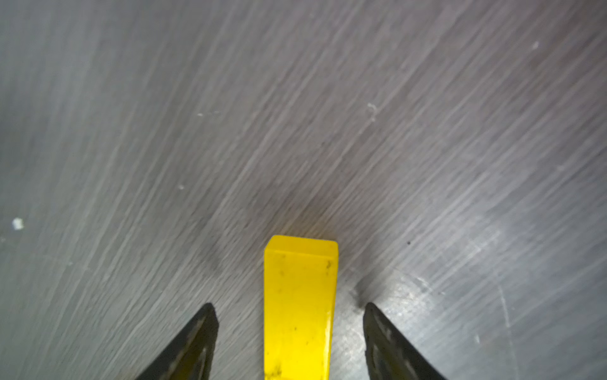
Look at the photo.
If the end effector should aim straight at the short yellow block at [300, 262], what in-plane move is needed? right by 0.2 cm / up by 2.5 cm
